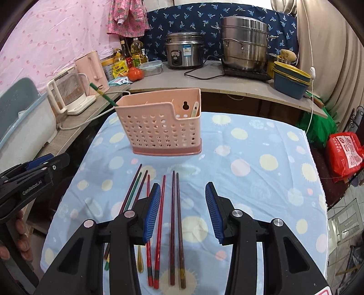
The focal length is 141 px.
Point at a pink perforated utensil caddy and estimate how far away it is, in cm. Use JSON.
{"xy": [161, 126], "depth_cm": 28.8}
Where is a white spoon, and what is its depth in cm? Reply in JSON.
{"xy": [194, 109], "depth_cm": 30.8}
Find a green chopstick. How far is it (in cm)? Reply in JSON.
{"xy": [102, 93], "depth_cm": 23.7}
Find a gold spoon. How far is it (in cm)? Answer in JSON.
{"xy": [140, 261], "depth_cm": 18.4}
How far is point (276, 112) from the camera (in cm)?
63.0
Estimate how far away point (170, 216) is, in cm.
24.4
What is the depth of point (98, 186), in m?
0.301
